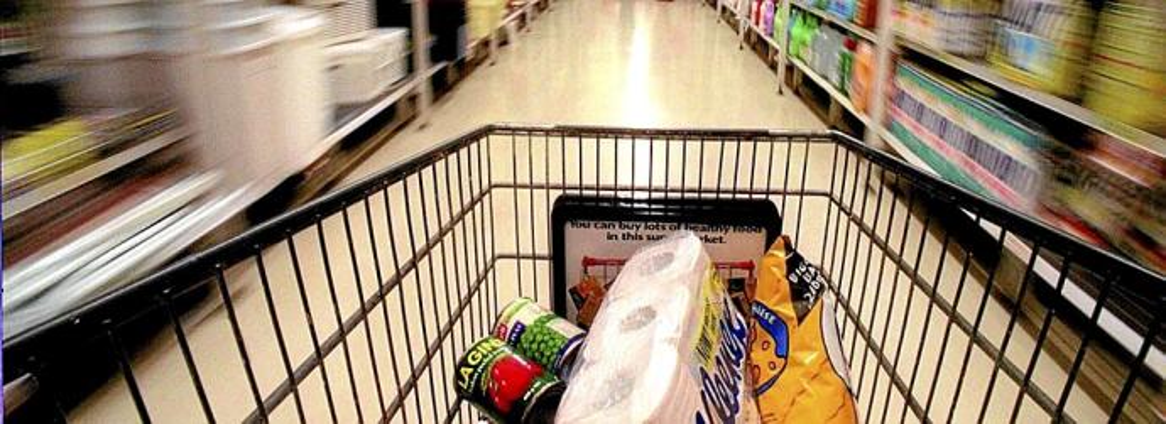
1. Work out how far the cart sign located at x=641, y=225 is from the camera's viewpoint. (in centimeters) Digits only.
110.5
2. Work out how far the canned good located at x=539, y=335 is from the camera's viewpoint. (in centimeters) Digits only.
99.5
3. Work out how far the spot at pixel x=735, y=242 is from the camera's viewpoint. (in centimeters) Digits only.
112.1
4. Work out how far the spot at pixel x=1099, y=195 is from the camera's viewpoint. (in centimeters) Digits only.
148.5
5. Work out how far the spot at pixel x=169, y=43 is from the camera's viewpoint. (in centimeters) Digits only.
156.4
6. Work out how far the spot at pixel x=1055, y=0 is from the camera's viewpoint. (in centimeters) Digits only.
159.4
